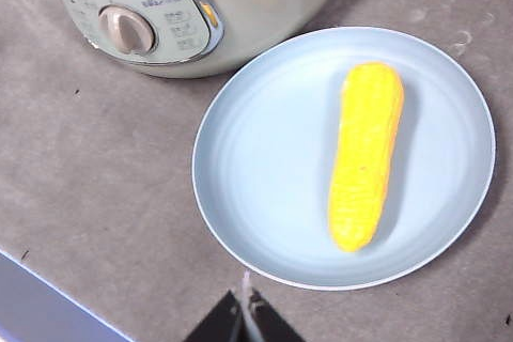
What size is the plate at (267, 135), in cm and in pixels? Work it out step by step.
Real size ≈ 19.9 cm
Edge pixels: (192, 158), (494, 158)
Size in pixels = 494 - 192 = 302 px
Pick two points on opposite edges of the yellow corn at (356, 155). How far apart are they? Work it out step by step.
Real size ≈ 3.3 cm
Edge pixels: (337, 153), (390, 160)
Size in pixels = √((390 - 337)² + (160 - 153)²) = 53 px
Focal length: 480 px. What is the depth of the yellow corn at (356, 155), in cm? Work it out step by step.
Depth = focal length · real size / size in pixels = 480 · 3.3 / 53 = 29.9 cm
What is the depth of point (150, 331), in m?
0.33
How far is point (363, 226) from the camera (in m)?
0.29
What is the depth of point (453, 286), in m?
0.29
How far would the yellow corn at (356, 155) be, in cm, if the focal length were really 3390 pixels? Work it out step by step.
Depth = focal length · real size / size in pixels = 3390 · 3.3 / 53 = 211.1 cm
